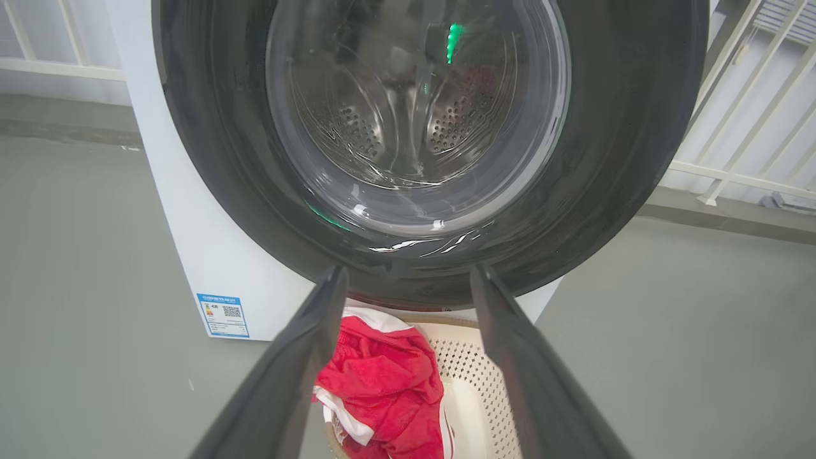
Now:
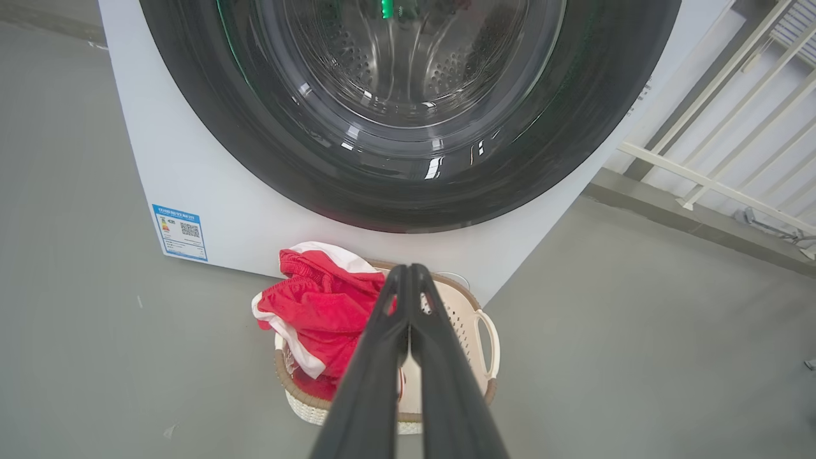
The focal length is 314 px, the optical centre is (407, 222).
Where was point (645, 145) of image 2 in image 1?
hidden
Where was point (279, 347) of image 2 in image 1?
[328, 419]
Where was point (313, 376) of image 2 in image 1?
[363, 443]
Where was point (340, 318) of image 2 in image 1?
[382, 381]
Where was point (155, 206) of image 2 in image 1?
[199, 295]
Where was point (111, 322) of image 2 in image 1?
[168, 410]
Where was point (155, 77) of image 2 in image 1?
[193, 186]
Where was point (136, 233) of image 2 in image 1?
[181, 319]
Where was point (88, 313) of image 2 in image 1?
[146, 404]
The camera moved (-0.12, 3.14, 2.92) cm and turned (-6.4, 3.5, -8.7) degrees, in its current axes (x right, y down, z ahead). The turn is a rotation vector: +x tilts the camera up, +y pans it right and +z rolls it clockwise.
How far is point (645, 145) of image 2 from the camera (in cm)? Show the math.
In image 1: hidden, so can't triangulate
Estimated depth ≈ 148.9 cm
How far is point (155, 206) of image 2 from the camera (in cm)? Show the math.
In image 1: (199, 295)
Lens distortion: small
Corrected for the turn = (199, 295) rotated by (6.4, -3.5, 8.7) degrees = (167, 227)
Shift in y = 227 - 206 = 21 px
Pixels from centre = 227 - 222 = 5 px
Depth = (focal length × move down - pixels from centre × move ahead) / shift = (314 × 3.14 - 5 × 2.92) / 21 = (985.96 - 14.6) / 21 = 971.36 / 21 = 46.3 cm
